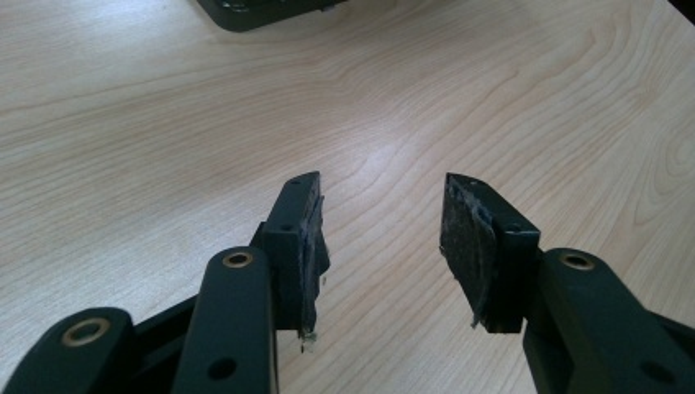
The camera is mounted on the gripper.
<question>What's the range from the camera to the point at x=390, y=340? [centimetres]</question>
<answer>14.8 centimetres</answer>
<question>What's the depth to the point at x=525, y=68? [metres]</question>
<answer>0.265 metres</answer>
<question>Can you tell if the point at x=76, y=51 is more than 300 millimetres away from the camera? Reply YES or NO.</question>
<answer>NO</answer>
